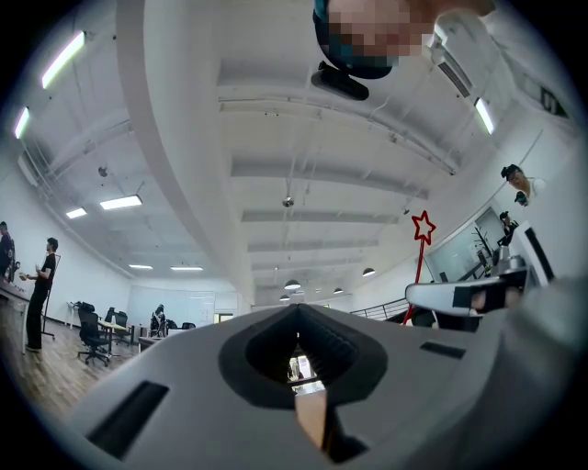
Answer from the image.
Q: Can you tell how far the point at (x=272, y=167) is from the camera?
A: approximately 251.5 centimetres
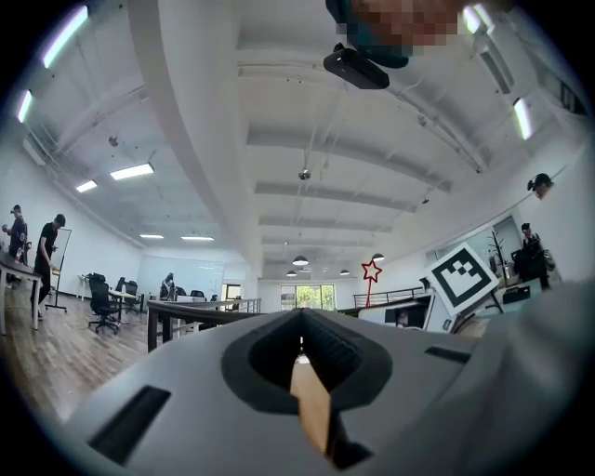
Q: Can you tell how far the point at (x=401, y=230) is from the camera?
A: approximately 517.8 centimetres
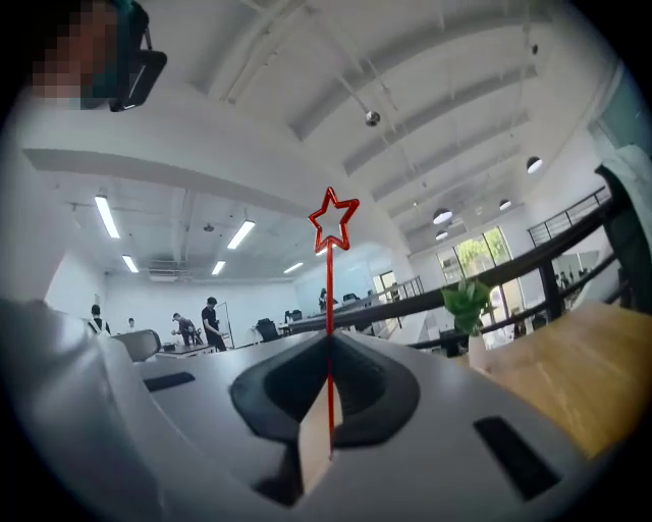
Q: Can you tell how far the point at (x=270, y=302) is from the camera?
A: approximately 635.2 centimetres
